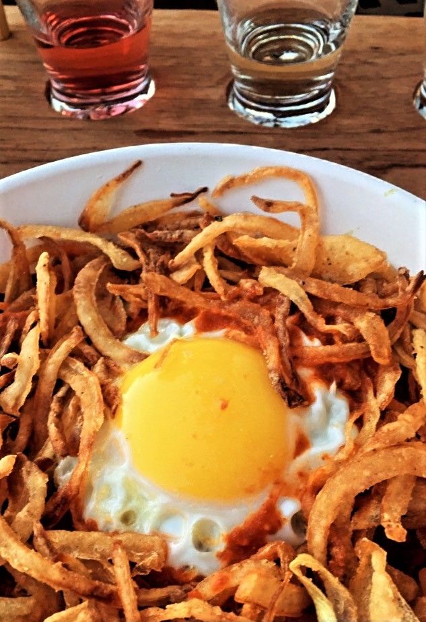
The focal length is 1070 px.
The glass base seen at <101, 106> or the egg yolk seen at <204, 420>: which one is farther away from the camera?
Of the glass base seen at <101, 106> and the egg yolk seen at <204, 420>, the one farther from the camera is the glass base.
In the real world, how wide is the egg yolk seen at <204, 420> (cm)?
The real width of the egg yolk seen at <204, 420> is roughly 4.1cm.
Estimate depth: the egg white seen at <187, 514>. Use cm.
The distance between the lens and the egg white seen at <187, 514> is 26.2cm.
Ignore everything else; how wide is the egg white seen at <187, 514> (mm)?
The width across the egg white seen at <187, 514> works out to 65mm.
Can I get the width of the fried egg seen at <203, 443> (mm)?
In reality, the fried egg seen at <203, 443> is 68mm wide.
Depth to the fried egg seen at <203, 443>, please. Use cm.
The distance between the lens and the fried egg seen at <203, 443> is 26.3cm.
